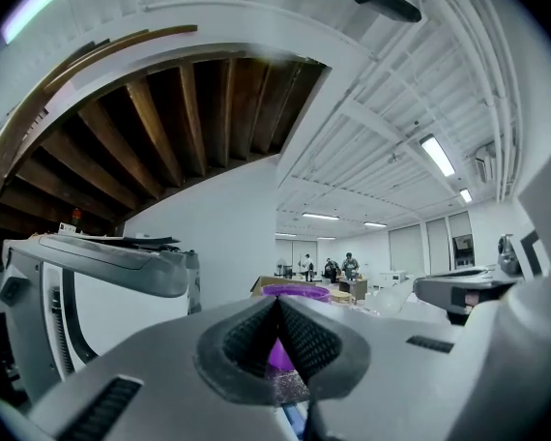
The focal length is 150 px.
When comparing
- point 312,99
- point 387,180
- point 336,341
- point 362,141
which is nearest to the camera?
point 336,341

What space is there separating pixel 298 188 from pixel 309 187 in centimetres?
24.1

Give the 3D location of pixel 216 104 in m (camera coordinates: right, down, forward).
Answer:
(-0.423, -0.835, 0.850)

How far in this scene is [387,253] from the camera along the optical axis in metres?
4.429

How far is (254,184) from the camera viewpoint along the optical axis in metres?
1.769

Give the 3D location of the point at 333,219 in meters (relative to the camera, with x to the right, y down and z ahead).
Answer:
(1.752, -0.050, 4.278)

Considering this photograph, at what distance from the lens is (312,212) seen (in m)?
4.200

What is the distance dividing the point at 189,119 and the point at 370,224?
215.86 inches

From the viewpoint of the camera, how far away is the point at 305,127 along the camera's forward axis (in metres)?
1.351

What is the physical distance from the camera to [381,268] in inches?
173.48

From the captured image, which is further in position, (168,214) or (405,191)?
(405,191)

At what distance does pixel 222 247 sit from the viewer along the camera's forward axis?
1.513 m

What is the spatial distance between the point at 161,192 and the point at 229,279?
1203mm

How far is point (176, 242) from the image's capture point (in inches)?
20.82

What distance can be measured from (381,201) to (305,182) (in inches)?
88.60

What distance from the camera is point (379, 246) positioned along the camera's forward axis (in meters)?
4.677

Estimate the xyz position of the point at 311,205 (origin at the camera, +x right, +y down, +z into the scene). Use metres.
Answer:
(0.978, -0.408, 3.866)

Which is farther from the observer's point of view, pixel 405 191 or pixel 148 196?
pixel 405 191

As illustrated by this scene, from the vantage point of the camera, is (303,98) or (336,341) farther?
(303,98)

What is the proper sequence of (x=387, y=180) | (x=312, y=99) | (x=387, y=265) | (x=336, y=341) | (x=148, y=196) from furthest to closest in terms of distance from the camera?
(x=387, y=265), (x=387, y=180), (x=148, y=196), (x=312, y=99), (x=336, y=341)

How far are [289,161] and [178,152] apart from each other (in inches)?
53.47

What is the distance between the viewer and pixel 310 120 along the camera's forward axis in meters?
1.263

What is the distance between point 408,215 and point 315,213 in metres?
3.281
